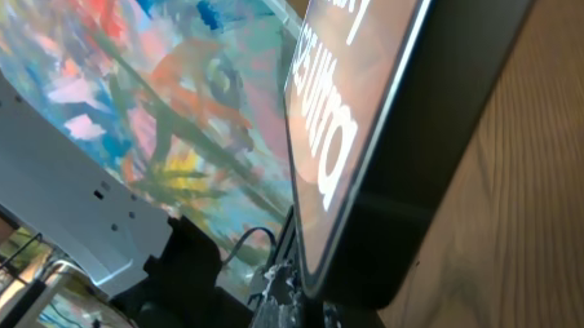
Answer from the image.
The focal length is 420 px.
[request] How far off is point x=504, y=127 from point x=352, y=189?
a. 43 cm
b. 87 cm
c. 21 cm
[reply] a
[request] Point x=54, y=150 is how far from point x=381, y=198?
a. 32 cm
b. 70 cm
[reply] a
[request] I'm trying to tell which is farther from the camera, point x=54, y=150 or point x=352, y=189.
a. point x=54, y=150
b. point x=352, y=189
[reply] a
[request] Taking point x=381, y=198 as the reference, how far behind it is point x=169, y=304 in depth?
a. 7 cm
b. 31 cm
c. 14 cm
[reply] b
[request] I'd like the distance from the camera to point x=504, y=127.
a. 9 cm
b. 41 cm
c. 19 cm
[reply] b
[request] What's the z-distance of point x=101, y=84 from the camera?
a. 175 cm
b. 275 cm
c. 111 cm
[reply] c
